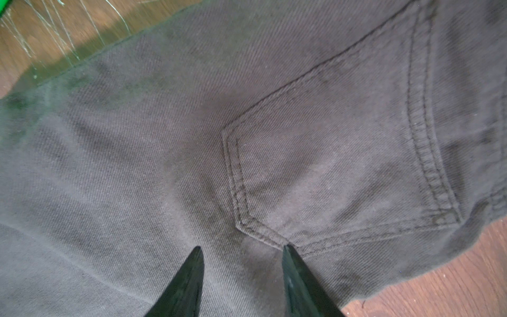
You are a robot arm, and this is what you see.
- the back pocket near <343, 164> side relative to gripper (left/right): Right
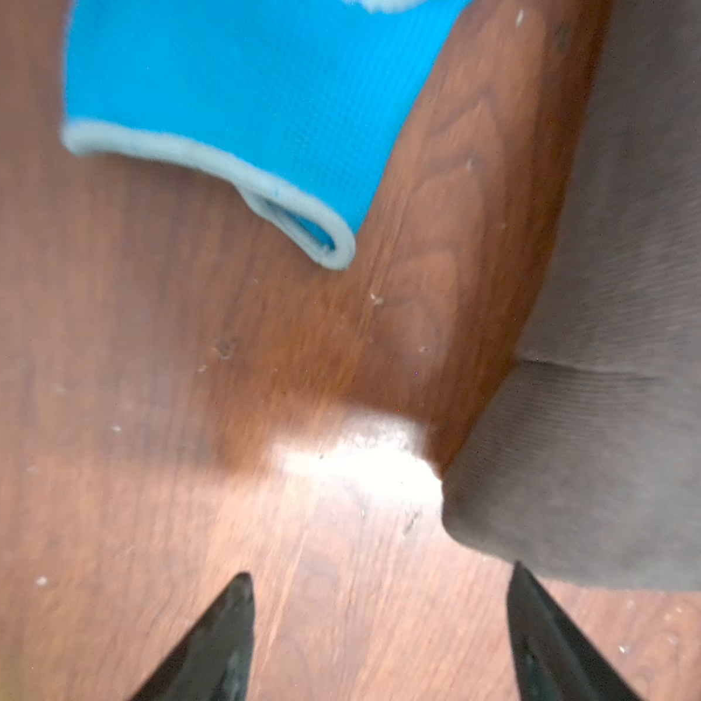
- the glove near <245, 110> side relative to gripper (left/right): Left
